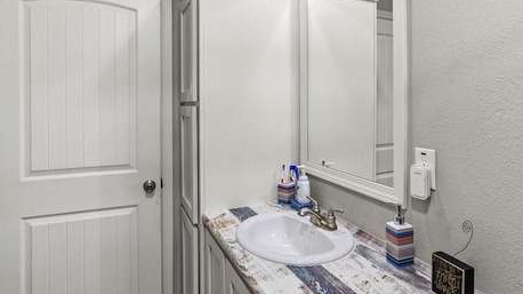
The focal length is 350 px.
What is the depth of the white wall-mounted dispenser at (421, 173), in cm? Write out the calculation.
Edges: (422, 147), (422, 200)
True span ≈ 16.7 cm
Apparent span = 200 - 147 = 53 px
Distance from the camera = focal length · true span / apparent span = 350 · 16.7 / 53 = 110.3 cm
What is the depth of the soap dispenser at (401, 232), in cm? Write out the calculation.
Edges: (398, 205), (400, 266)
True span ≈ 19.0 cm
Apparent span = √((400 - 398)² + (266 - 205)²) = 61 px
Distance from the camera = focal length · true span / apparent span = 350 · 19.0 / 61 = 109.0 cm
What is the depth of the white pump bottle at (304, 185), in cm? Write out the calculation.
Edges: (304, 165), (302, 206)
True span ≈ 18.9 cm
Apparent span = √((304 - 302)² + (206 - 165)²) = 41 px
Distance from the camera = focal length · true span / apparent span = 350 · 18.9 / 41 = 161.3 cm
